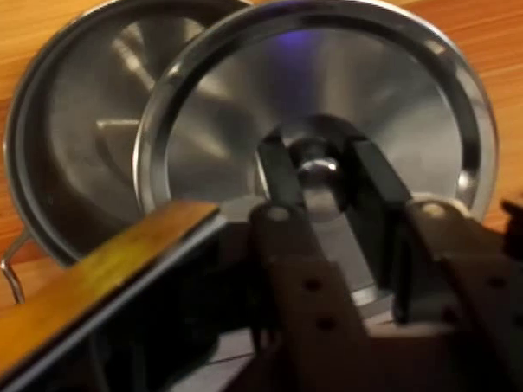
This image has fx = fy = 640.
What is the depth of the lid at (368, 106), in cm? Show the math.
Physical size ~ 9.4 cm
Endpoints: (146, 106), (490, 106)
Size in pixels = 490 - 146 = 344 px
Distance from the camera = focal length * physical size / size in pixels = 640 * 9.4 / 344 = 17.5 cm
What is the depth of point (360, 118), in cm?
17.5
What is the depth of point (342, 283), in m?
0.099
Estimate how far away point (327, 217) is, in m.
0.161
